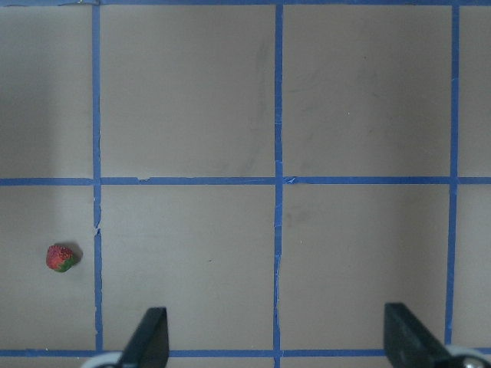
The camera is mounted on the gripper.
**Question:** Determine whether the strawberry at (60, 258) is positioned to the right of the gripper in the frame. Format: JSON
**Answer:** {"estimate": false}

**Question:** How far forward until the jaws are level with the strawberry at (60, 258) (centimetres)? Format: JSON
**Answer:** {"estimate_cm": 28.4}

